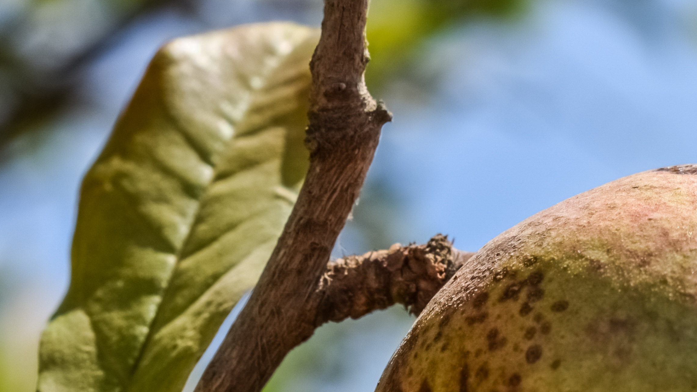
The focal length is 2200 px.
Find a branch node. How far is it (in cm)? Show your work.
Position in the image: (385, 279)
Edge pixels: (314, 303), (467, 255)
Span in pixels = √((467 - 314)² + (303 - 255)²) = 160 px
Physical span ≈ 1.7 cm
Distance = focal length · physical span / span in pixels = 2200 · 1.7 / 160 = 23.4 cm
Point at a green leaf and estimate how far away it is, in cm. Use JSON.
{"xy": [163, 257], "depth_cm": 25.8}
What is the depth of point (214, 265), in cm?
25.6
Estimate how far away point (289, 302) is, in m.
0.229
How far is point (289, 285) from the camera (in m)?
0.229
